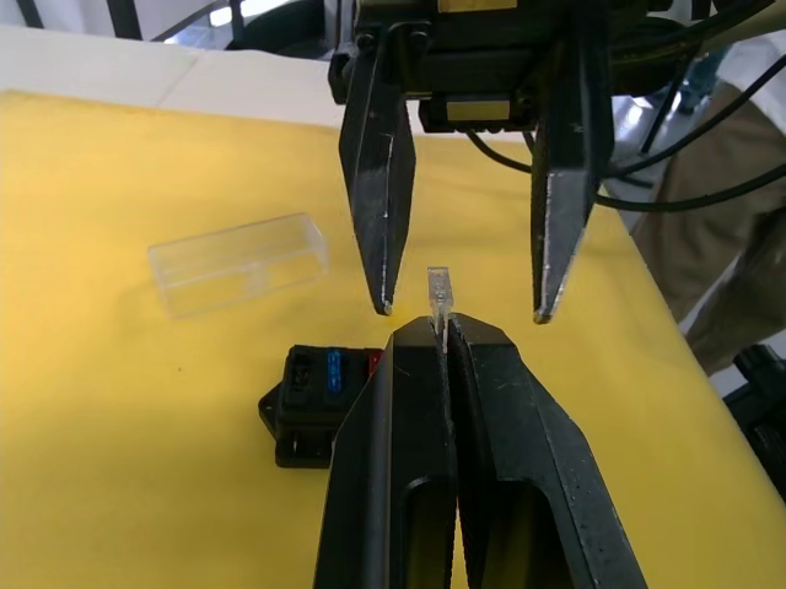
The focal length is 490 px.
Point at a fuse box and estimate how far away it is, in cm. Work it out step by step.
Pixel: (312, 399)
Endpoints: (278, 465), (335, 347)
Size in pixels = sqrt((335 - 278)**2 + (465 - 347)**2) = 131 px
Physical size ~ 5.4 cm
Depth = focal length * physical size / size in pixels = 490 * 5.4 / 131 = 20.2 cm
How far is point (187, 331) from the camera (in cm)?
24.8
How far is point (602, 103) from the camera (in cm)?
10.9
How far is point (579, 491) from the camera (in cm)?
5.9
